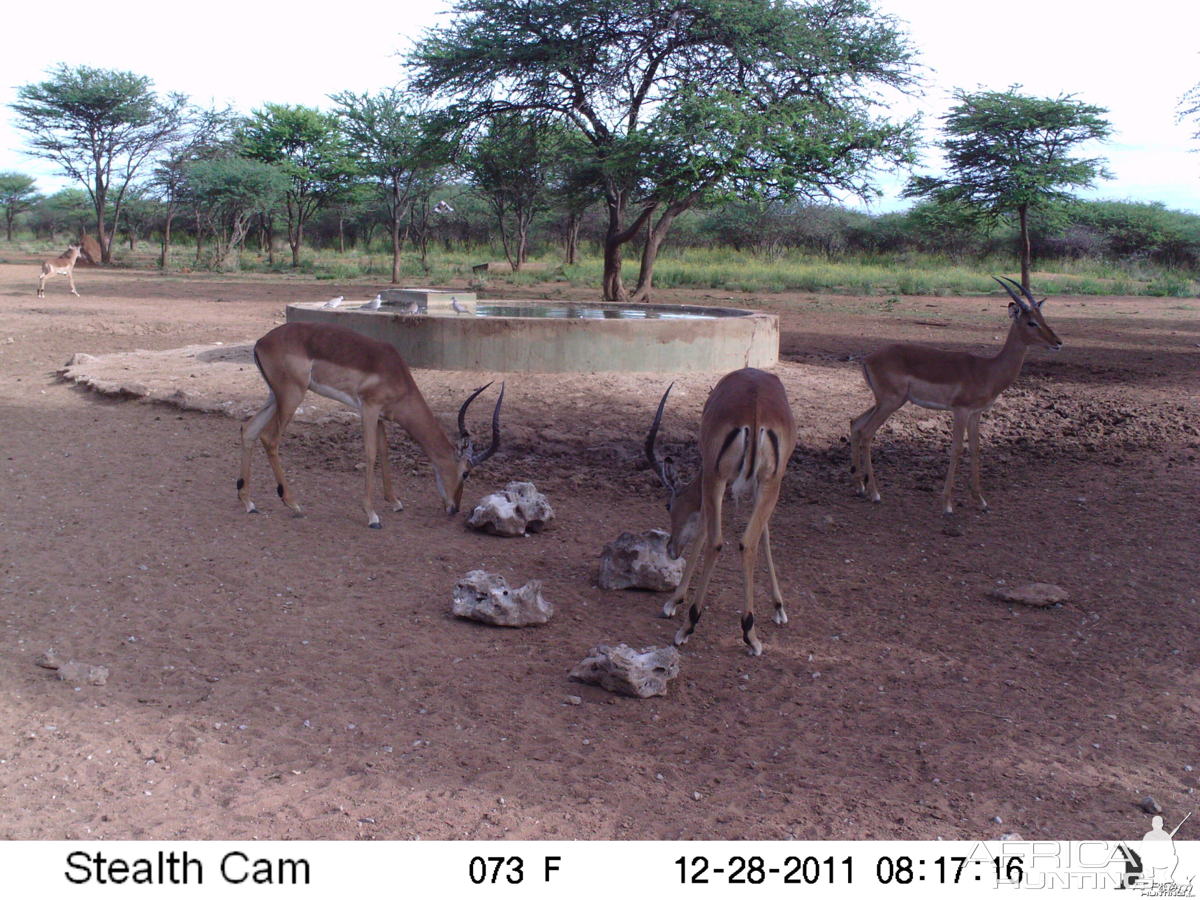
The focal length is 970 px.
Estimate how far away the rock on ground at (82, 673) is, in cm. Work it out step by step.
Opposite edges: (58, 669), (107, 677)
Physical size ≈ 19.4 cm
Size in pixels = √((107 − 58)² + (677 − 669)²) = 50 px
Depth = focal length × physical size / size in pixels = 970 × 19.4 / 50 = 376.4 cm
